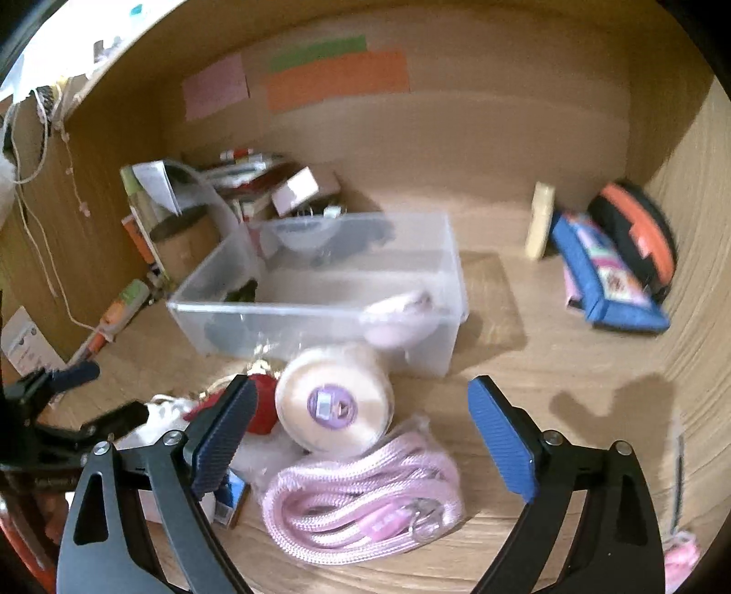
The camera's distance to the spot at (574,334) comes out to 8.9 in.
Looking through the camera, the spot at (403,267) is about 13.2 in away.
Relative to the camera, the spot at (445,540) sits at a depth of 4.9 in.
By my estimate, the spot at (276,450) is 6.3 in from the camera.
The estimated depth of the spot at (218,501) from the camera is 5.8 in.
